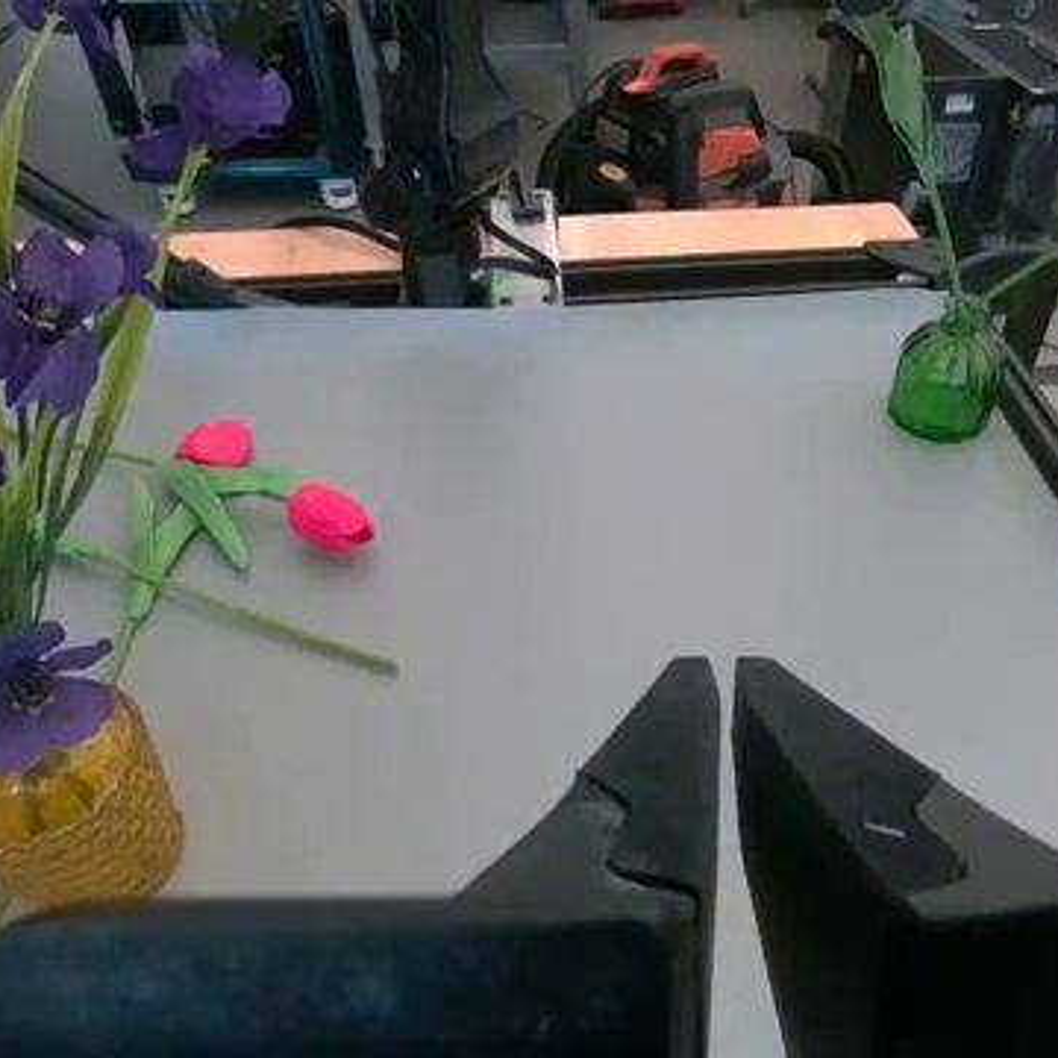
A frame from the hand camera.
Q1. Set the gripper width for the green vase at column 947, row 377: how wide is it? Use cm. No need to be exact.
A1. 6 centimeters

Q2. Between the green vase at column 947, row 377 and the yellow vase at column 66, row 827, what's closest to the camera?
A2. The yellow vase

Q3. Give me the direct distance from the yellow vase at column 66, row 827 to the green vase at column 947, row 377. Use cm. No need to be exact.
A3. 50 centimeters

